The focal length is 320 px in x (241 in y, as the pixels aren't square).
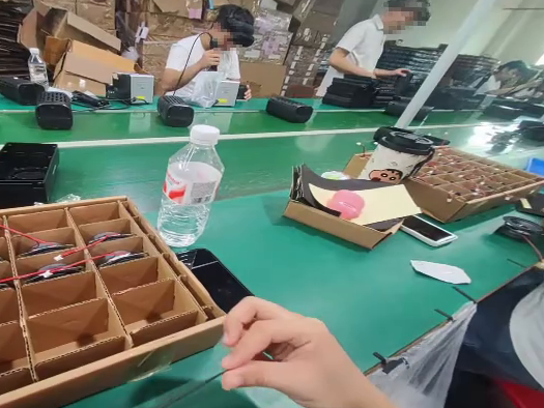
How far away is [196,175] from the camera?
1.226 feet

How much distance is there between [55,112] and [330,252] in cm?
84.9

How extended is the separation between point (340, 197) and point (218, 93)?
111.9cm

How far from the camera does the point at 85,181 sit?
579 mm

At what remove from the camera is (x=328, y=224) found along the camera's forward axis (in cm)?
57.5

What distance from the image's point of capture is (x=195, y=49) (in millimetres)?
1650

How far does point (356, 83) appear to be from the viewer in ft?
6.970

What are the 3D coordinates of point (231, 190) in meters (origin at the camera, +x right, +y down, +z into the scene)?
(-0.090, -0.040, 0.702)

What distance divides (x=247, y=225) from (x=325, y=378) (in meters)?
0.366

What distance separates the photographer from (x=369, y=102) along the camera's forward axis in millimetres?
2210

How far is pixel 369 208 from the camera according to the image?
63.4cm

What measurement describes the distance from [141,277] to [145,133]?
117.2 cm

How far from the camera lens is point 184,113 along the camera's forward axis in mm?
1066

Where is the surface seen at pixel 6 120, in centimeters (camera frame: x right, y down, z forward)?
(-79.1, -34.3, 81.5)

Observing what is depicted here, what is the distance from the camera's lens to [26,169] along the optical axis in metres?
0.544

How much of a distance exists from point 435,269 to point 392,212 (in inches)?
5.28

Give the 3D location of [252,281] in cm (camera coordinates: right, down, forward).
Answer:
(-2.7, 13.2, 41.9)
